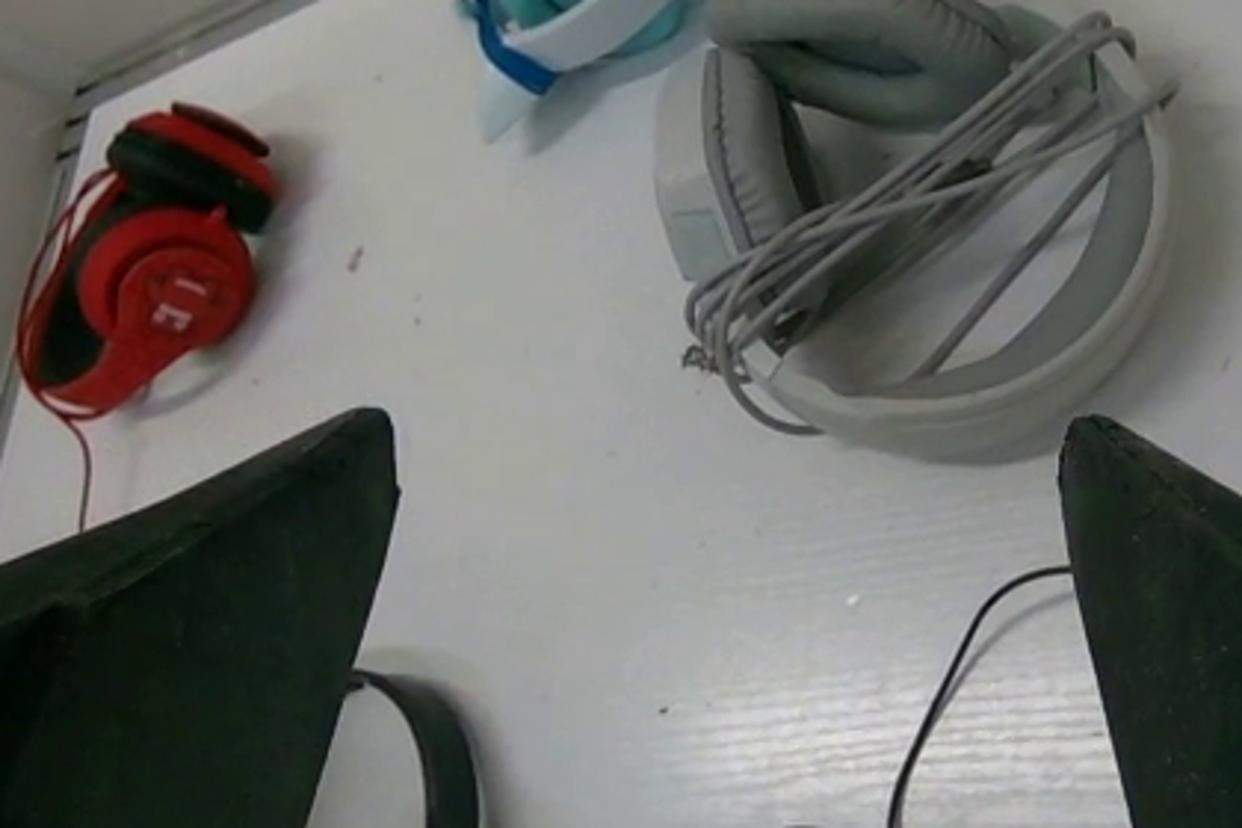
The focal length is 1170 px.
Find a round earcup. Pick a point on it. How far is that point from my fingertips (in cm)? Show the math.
Where the fingertips would meet: at (722, 439), depth ~ 14.9 cm
Round earcup: at (172, 276), depth ~ 61.2 cm
Forward = object depth - fingertip depth = 61.2 - 14.9 = 46.3 cm
Right of the fingertips ~ -31.0 cm
Down from the fingertips ~ -2.6 cm
Total distance = sqrt(forward**2 + right**2 + down**2) = sqrt(46.3**2 + (-31.0)**2 + (-2.6)**2) = 55.8 cm
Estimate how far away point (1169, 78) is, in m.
0.429
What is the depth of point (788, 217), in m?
0.405
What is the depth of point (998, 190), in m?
0.446
